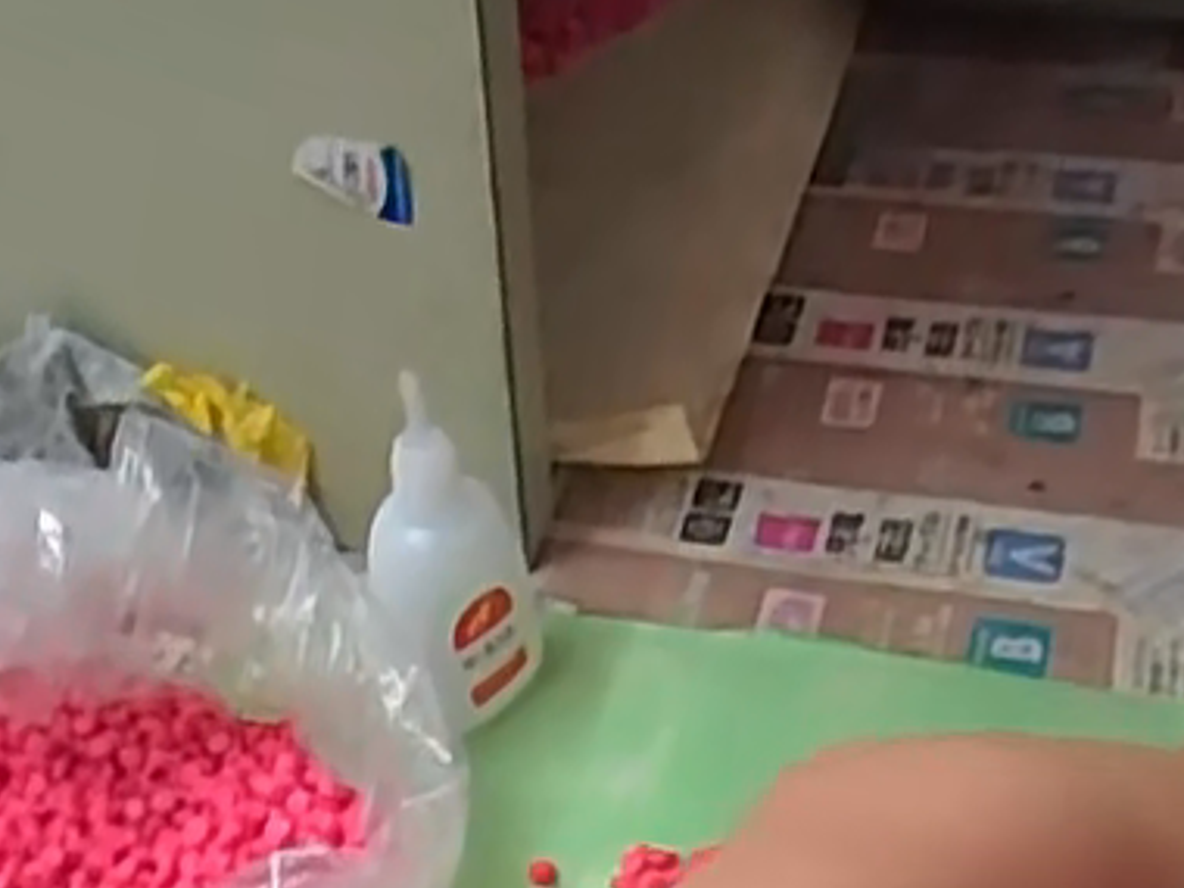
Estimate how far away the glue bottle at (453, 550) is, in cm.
43.8
